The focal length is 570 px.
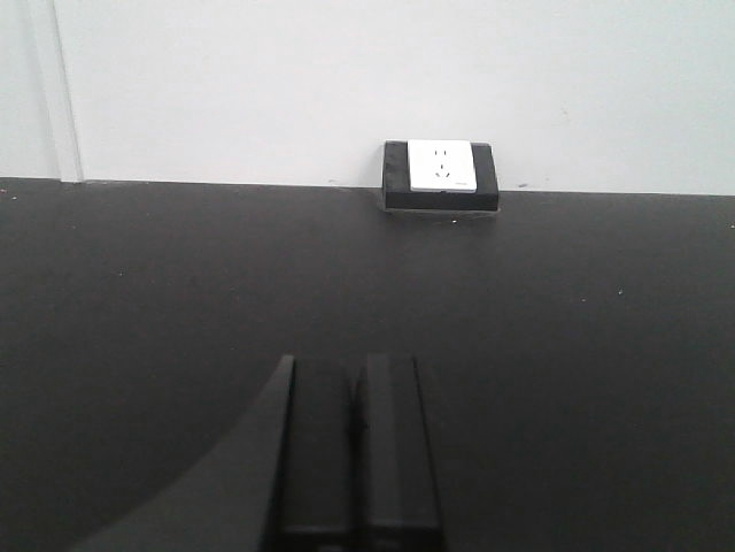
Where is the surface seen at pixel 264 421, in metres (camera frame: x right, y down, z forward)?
(-0.015, 0.028, 0.093)

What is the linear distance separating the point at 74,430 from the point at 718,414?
1.388ft

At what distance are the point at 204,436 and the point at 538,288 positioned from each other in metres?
0.345

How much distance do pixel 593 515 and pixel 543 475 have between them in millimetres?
33

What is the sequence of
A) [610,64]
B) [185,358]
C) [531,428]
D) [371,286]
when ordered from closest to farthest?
[531,428], [185,358], [371,286], [610,64]

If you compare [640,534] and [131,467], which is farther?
[131,467]

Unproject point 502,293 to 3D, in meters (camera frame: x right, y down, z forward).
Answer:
(0.139, 0.041, 0.539)

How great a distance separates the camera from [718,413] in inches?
15.40

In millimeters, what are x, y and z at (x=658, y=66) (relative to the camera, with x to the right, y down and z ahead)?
(396, -241, 752)

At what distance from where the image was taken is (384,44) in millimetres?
742

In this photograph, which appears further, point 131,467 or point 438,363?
point 438,363

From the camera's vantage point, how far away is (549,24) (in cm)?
73.1

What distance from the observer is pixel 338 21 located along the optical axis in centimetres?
73.0

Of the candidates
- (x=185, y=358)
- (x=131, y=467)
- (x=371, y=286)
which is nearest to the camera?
(x=131, y=467)

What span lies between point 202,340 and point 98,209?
346 mm

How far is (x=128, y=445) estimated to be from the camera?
1.136 ft

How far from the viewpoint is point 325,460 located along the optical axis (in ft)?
0.285

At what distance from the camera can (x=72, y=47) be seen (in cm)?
74.5

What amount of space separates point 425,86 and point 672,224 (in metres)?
0.358

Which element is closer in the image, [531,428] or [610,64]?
[531,428]

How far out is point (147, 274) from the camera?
554 mm

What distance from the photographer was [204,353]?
1.428 feet

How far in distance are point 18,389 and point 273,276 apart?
234mm
